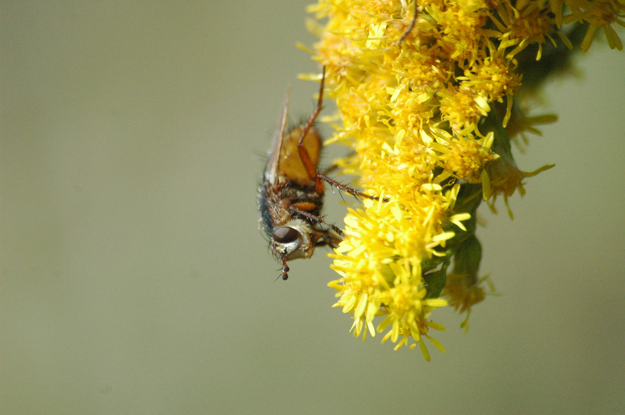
What is the maximum extent of the fly seen at (x=297, y=191)? Use m. Return JSON. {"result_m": 0.016}
So how far away from us is the fly seen at (x=297, y=191) in this picture? Use m. Return JSON. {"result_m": 0.037}
